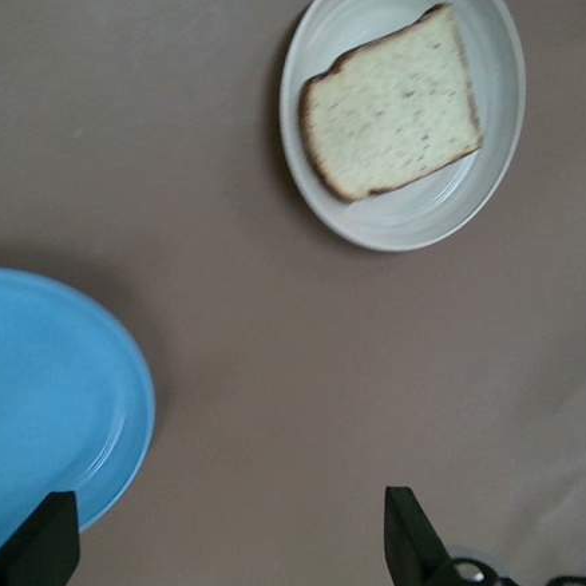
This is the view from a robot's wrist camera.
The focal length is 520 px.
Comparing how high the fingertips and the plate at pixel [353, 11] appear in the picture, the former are lower.
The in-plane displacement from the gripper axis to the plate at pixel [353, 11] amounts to 7 centimeters right and 24 centimeters up.
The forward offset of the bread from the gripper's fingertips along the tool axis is 22 centimeters.
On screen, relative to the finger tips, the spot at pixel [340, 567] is lower.
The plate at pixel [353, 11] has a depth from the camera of 35 centimeters.
